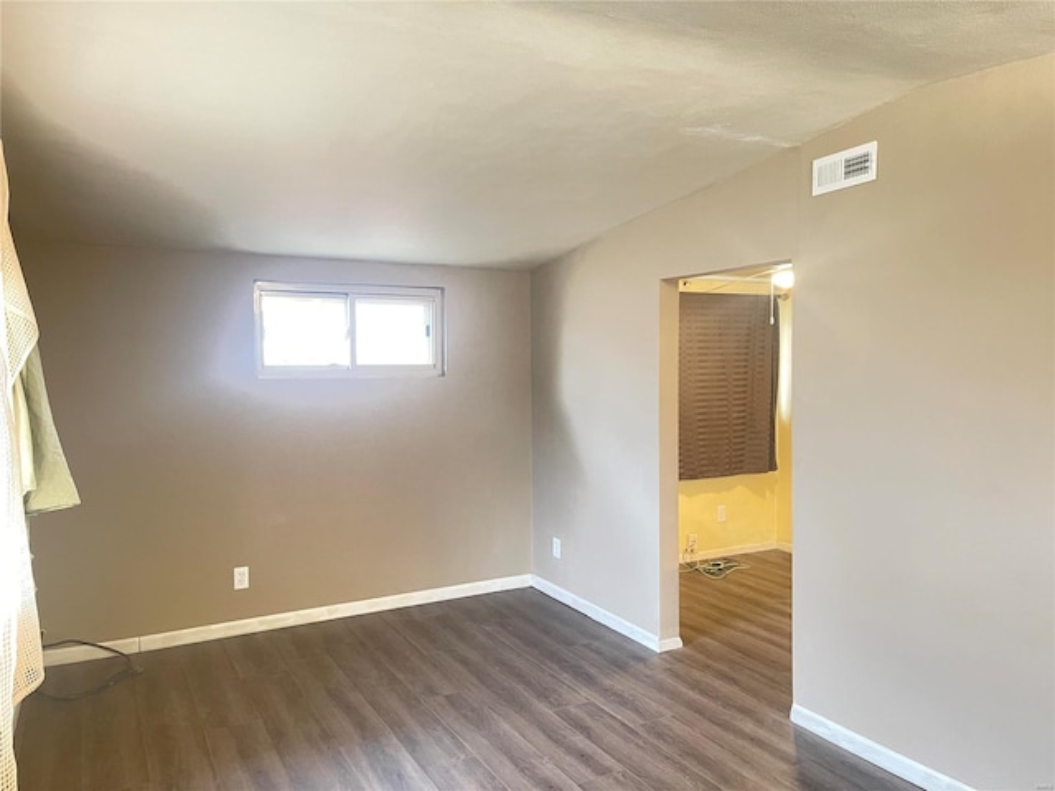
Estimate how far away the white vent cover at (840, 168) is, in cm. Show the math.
Edge pixels: (811, 179), (877, 159)
Real span ≈ 25.7 cm
Apparent span = sqrt((877 - 811)^2 + (179 - 159)^2) = 69 px
Focal length ≈ 750 px
Distance = focal length * real span / apparent span = 750 * 25.7 / 69 = 279.3 cm
